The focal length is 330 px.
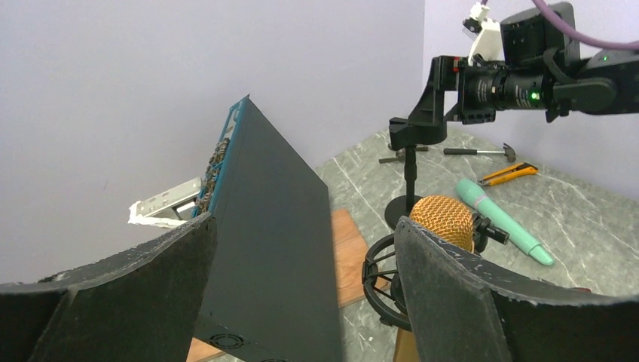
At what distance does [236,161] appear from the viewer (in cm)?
49.1

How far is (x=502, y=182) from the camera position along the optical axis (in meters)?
0.744

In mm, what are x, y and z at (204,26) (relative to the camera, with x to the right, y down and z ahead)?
(-213, -293, 603)

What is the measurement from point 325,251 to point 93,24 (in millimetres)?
541

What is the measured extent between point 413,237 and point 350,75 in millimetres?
780

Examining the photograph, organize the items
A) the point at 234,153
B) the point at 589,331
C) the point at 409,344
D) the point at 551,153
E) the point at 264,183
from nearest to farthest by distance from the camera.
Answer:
the point at 589,331 < the point at 409,344 < the point at 234,153 < the point at 264,183 < the point at 551,153

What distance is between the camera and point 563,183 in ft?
2.339

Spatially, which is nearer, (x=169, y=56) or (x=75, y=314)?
(x=75, y=314)

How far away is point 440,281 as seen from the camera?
9.4cm

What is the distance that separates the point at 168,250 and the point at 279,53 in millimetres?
680

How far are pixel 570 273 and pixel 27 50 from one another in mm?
945

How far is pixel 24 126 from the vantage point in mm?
520

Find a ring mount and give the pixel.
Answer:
[379, 271]

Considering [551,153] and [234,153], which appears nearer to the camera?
[234,153]

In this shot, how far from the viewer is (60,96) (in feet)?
1.735

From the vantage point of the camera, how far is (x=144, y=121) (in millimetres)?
617

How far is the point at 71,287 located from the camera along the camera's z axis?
0.066 meters

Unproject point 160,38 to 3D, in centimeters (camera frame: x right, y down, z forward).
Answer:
(-28.0, -25.7, 57.2)
